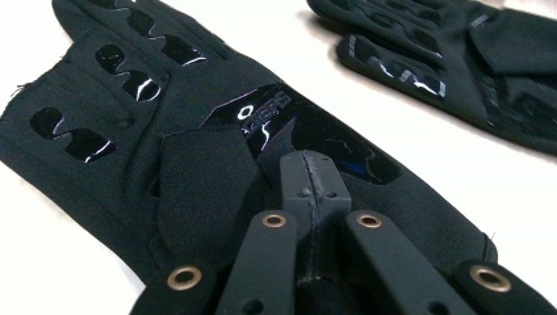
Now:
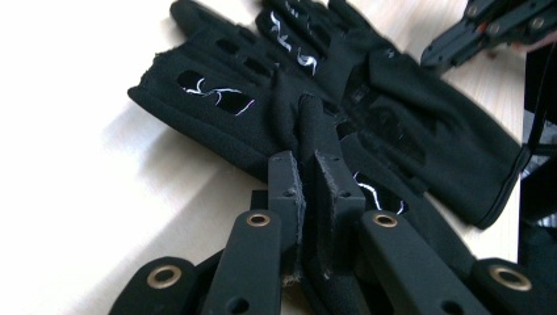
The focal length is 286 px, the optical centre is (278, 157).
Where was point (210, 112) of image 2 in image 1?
moved
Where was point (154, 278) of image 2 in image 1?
on the gripper
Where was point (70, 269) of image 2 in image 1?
out of view
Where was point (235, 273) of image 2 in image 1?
on the gripper
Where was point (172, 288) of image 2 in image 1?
on the gripper
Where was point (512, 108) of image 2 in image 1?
out of view
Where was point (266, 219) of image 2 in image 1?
on the gripper
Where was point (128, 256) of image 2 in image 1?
out of view
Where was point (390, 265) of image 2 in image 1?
on the gripper
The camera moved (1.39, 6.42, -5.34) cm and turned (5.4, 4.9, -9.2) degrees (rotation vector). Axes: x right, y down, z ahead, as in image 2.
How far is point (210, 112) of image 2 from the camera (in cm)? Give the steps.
Same point in image 1: it moved, so can't triangulate
Depth by eye ≈ 12.8 cm
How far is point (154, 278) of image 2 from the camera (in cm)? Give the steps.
Same point in image 1: it moves with the camera, so can't triangulate
Depth by eye ≈ 5.7 cm
